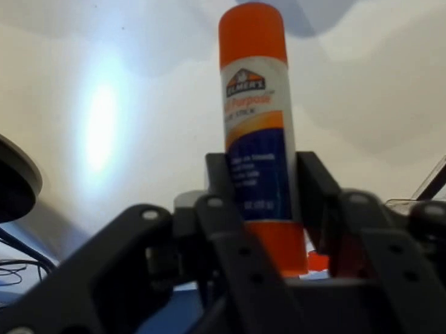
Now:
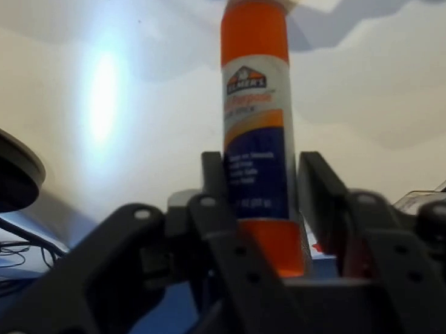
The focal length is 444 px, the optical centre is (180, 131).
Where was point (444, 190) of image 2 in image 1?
[419, 198]
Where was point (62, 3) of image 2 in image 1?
[59, 13]
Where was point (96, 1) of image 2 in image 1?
[89, 10]
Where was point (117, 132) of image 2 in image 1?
[109, 138]
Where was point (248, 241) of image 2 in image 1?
on the gripper
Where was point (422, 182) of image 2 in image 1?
[398, 190]
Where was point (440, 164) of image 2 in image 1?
[411, 170]
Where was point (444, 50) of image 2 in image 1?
[395, 54]
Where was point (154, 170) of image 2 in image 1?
[144, 178]
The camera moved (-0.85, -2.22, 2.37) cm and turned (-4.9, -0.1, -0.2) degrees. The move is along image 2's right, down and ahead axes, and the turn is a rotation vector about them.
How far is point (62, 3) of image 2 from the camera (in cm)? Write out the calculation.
Match in image 1: (59, 13)
Lens distortion: small
Corrected for the turn = (59, 13) rotated by (4.9, 0.1, 0.2) degrees = (57, -29)
Parallax in y = -29 - 3 = -32 px
Pixels from centre = -29 - 131 = -160 px
Depth = (focal length · move down - pixels from centre · move ahead) / parallax = (444 · (-2.22) - (-160) · 2.37) / (-32) = (-985.68 - (-379.2)) / (-32) = -606.48 / (-32) = 19.0 cm
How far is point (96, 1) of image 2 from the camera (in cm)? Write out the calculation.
Match in image 1: (89, 10)
Lens distortion: small
Corrected for the turn = (89, 10) rotated by (4.9, 0.1, 0.2) degrees = (88, -32)
Parallax in y = -32 - 1 = -33 px
Pixels from centre = -32 - 131 = -163 px
Depth = (focal length · move down - pixels from centre · move ahead) / parallax = (444 · (-2.22) - (-163) · 2.37) / (-33) = (-985.68 - (-386.31)) / (-33) = -599.37 / (-33) = 18.2 cm
